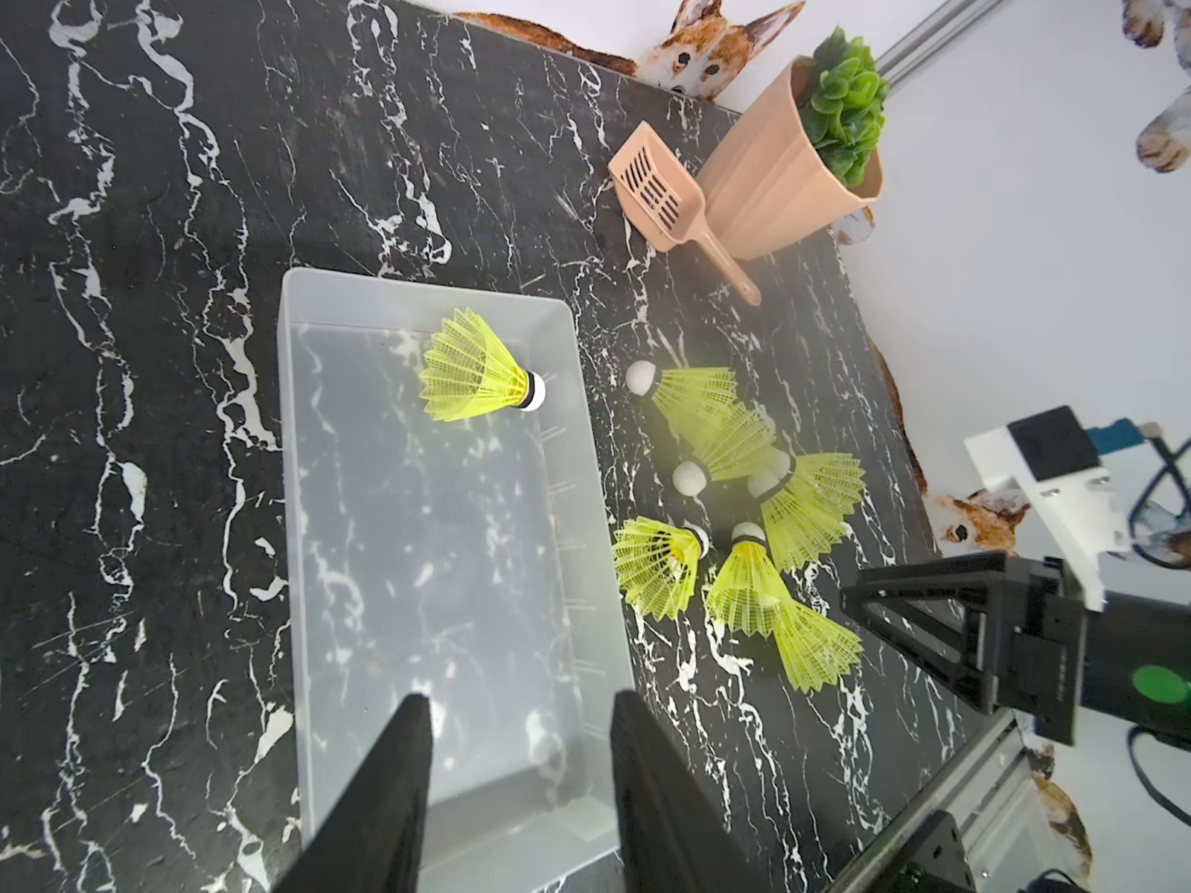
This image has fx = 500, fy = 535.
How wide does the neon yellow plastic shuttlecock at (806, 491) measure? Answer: 9.5 centimeters
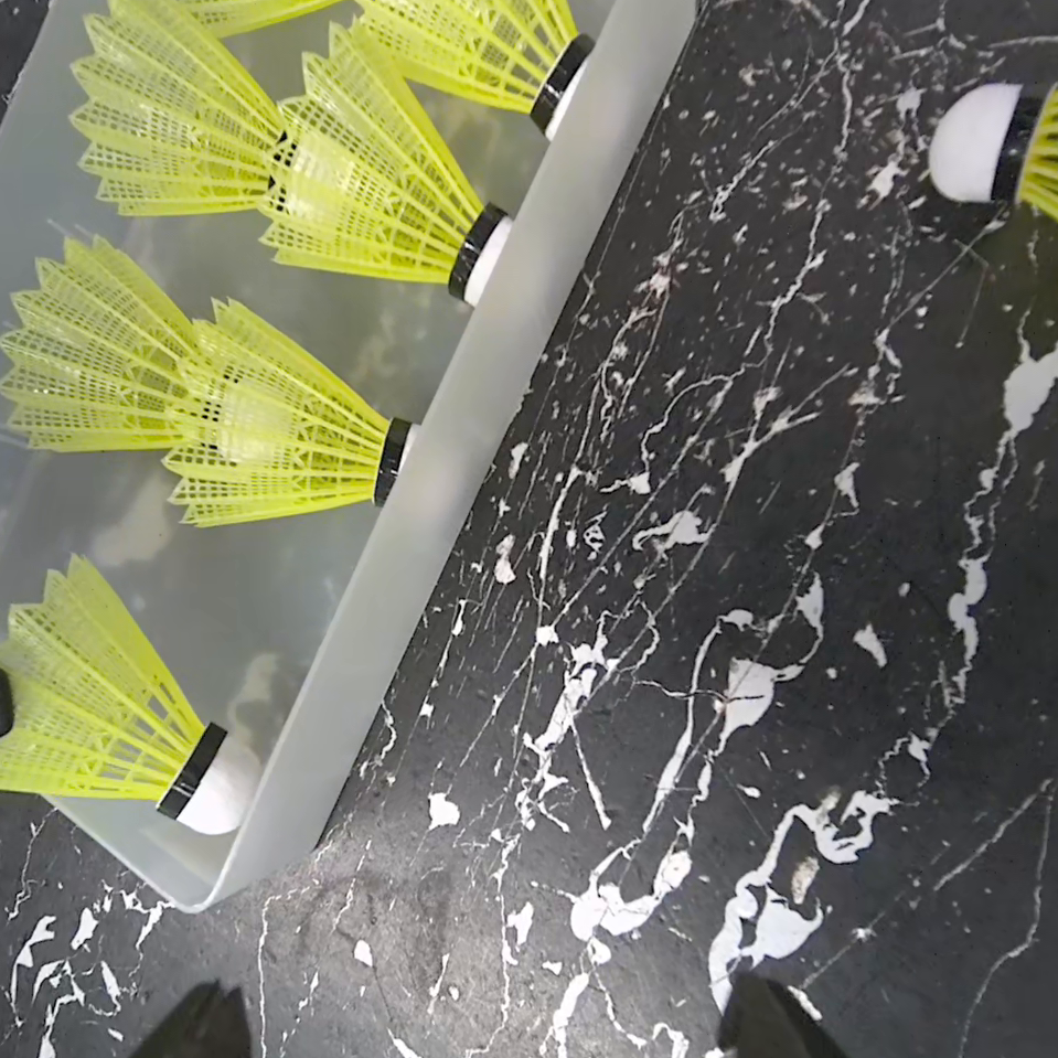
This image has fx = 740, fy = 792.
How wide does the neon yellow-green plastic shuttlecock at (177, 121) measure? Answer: 5.1 centimeters
